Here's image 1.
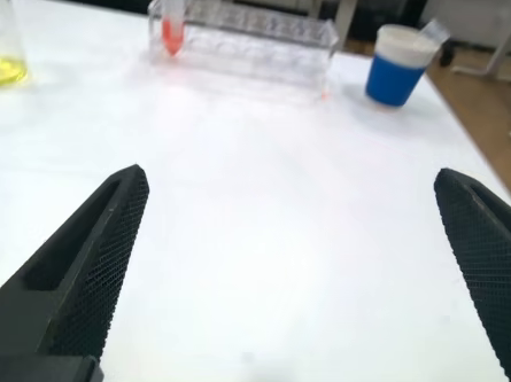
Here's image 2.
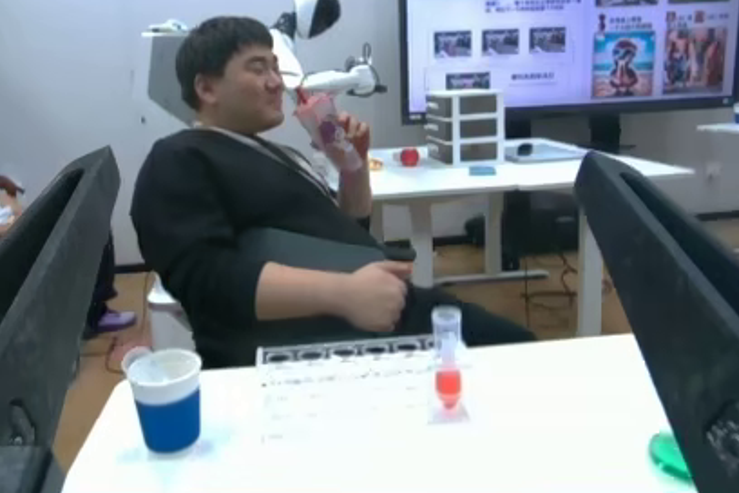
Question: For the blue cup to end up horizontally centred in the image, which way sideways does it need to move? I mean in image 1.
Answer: left

